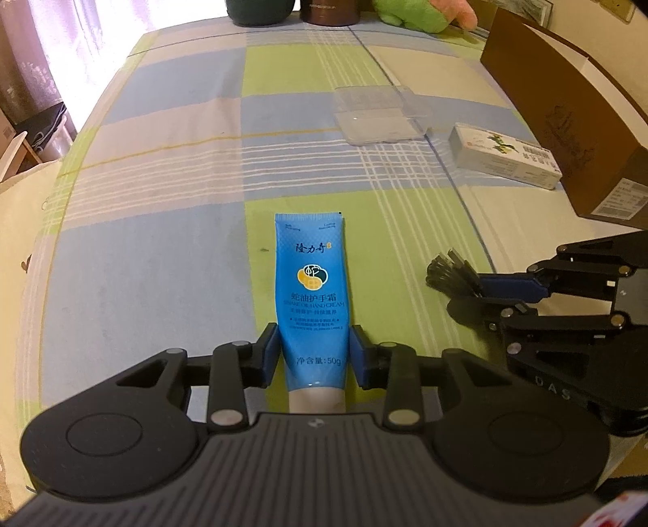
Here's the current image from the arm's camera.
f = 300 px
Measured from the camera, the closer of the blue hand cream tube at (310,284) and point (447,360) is point (447,360).
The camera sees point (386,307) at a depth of 18.5 centimetres.
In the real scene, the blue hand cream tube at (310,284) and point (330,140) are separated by 14.9 centimetres, point to point.
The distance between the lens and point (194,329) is 17.1 centimetres.
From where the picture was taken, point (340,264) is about 17.9 centimetres away.
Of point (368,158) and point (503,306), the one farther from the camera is point (368,158).
